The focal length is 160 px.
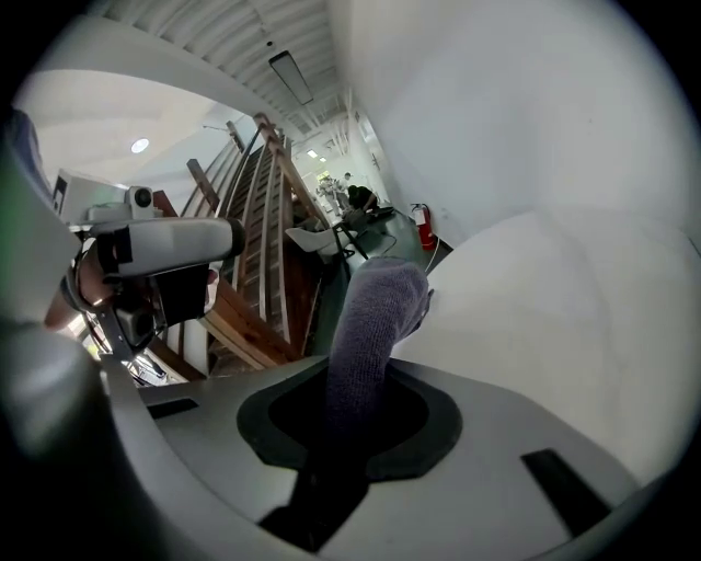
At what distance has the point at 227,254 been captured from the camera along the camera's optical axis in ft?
0.280

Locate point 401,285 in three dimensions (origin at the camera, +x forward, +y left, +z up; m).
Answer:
(0.106, -0.032, -0.006)

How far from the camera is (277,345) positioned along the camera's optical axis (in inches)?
30.47

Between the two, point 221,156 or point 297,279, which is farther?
point 221,156

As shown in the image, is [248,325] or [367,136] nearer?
[248,325]

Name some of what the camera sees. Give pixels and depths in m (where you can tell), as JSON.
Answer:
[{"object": "grey cloth", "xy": [372, 319], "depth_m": 0.090}, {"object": "tabletop", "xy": [569, 295]}]

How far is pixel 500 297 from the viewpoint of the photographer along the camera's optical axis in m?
0.139

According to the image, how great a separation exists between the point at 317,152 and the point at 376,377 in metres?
4.725

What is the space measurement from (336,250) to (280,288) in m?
0.584

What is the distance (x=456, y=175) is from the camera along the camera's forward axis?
2.589 feet

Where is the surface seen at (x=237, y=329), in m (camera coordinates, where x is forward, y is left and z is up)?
(0.592, 0.477, -0.220)

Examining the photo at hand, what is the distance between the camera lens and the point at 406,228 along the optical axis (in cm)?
228.5

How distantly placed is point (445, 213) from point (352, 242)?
0.858 m

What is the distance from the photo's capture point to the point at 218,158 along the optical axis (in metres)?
2.622

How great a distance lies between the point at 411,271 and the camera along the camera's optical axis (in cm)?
11.5

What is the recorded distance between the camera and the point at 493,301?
140mm

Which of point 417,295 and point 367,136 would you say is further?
point 367,136

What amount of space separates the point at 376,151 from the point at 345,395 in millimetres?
2988
